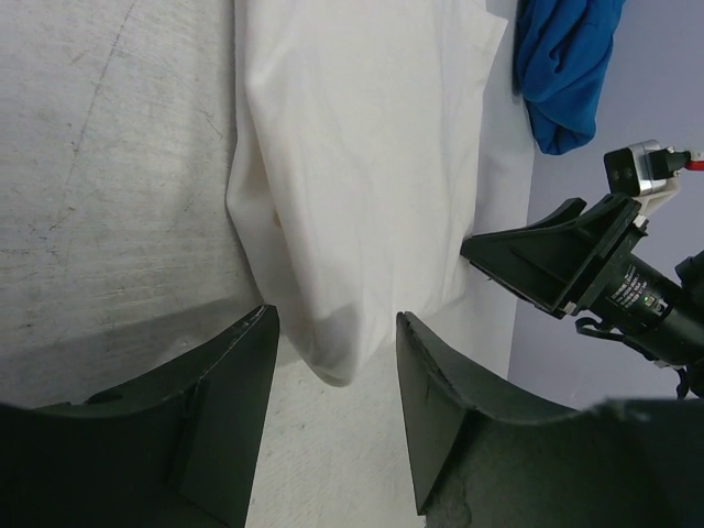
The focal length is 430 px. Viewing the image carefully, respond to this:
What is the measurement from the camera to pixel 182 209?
13.7 centimetres

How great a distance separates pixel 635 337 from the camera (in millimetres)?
349

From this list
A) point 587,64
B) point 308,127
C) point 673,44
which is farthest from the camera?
point 673,44

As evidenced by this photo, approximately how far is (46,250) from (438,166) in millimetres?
210

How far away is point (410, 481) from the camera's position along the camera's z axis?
0.37 meters

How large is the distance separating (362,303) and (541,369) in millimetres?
717

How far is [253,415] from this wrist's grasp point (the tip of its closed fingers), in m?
0.04

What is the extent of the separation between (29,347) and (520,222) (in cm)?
65.1

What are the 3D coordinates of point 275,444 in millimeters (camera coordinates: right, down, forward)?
(-34, 80, 195)

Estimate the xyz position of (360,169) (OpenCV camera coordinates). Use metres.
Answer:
(0.005, -0.043, 0.189)

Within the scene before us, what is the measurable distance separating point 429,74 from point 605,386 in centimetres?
70.2

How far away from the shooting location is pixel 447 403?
0.07m

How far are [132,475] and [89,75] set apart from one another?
0.325ft

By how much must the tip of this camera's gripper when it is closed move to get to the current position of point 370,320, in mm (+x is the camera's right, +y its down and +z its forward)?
(13, 4, 30)

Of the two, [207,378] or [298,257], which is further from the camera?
[298,257]

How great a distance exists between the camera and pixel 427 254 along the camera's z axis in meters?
0.26

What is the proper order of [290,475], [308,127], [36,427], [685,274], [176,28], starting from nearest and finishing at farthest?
[36,427], [176,28], [308,127], [290,475], [685,274]

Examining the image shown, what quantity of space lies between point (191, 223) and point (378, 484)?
9.71 inches

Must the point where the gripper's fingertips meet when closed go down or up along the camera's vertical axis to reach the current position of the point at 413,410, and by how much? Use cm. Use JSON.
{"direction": "down", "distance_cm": 1.9}

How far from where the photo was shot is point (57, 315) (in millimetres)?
109

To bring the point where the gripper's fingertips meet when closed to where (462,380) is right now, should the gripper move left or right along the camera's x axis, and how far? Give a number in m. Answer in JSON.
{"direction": "right", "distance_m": 0.027}

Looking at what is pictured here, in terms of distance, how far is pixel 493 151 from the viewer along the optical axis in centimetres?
45.8

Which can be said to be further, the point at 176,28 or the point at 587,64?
the point at 587,64

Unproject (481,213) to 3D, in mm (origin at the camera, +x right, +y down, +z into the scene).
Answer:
(136, -57, 446)

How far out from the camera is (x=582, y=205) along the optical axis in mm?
374

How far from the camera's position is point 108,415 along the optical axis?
56mm
